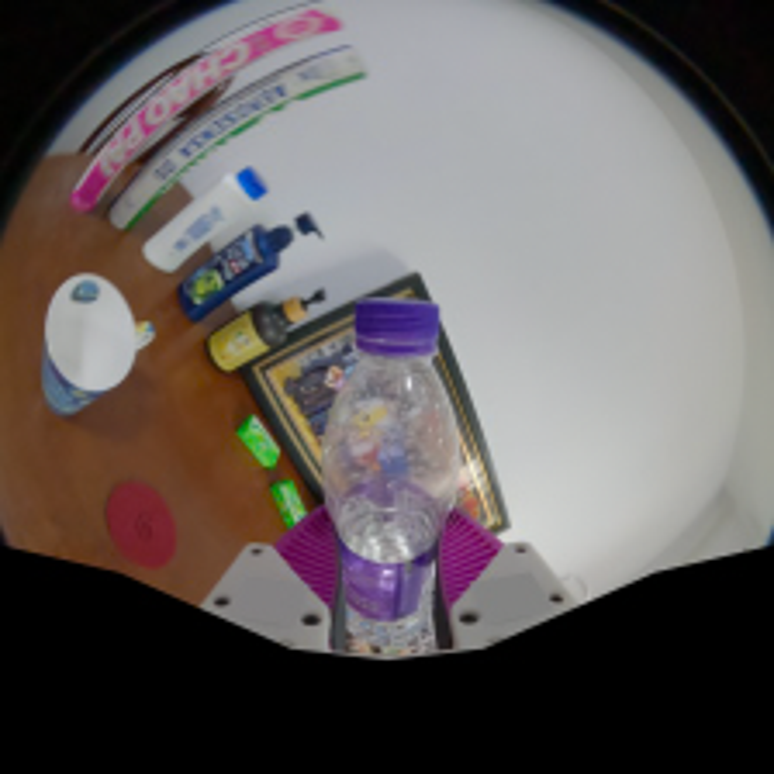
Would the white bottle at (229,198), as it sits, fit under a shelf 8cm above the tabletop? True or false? False.
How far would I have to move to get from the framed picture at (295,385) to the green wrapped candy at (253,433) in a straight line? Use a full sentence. In the real scene, the framed picture at (295,385) and the green wrapped candy at (253,433) are separated by 11.6cm, point to point.
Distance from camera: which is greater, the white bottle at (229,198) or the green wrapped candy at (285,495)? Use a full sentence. Of the two, the white bottle at (229,198) and the green wrapped candy at (285,495), the farther is the green wrapped candy.
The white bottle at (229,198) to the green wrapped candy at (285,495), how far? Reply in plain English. Straight-line distance, the white bottle at (229,198) to the green wrapped candy at (285,495): 43.8cm.
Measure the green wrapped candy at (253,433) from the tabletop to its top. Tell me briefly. The green wrapped candy at (253,433) rises 2.5cm from the tabletop.
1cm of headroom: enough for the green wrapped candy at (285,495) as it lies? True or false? False.
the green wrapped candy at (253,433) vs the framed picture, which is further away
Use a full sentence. In terms of distance to the camera, between the green wrapped candy at (253,433) and the framed picture the larger belongs to the framed picture.
